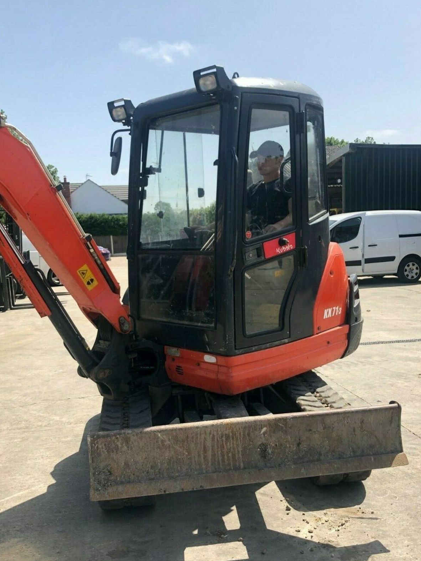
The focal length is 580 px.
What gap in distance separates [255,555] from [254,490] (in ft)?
2.92

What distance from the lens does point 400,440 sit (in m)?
3.70

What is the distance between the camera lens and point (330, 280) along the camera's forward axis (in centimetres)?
440

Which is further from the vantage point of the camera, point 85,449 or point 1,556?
point 85,449

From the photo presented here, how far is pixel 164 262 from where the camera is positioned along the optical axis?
13.4 feet

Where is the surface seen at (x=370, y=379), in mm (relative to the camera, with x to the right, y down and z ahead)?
(1949, 1210, 6994)

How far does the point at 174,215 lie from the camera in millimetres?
4052

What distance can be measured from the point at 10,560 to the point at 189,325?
177cm

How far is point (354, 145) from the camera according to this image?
20522 mm

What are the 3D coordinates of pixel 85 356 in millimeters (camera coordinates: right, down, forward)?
(-924, 562, 4267)

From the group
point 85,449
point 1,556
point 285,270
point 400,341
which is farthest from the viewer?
point 400,341

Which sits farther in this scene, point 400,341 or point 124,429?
point 400,341

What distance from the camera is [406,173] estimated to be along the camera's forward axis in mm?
21660

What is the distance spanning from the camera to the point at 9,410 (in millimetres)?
6316

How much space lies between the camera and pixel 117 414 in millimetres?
3924

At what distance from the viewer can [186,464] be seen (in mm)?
3438

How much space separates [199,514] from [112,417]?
881mm

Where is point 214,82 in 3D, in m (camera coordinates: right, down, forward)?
(0.02, -1.18, 3.49)

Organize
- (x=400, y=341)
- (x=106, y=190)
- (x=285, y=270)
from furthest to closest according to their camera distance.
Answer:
(x=106, y=190)
(x=400, y=341)
(x=285, y=270)

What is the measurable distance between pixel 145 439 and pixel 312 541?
119 centimetres

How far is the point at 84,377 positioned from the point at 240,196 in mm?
1917

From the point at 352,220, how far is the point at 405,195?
6788 millimetres

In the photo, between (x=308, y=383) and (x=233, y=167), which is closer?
(x=233, y=167)
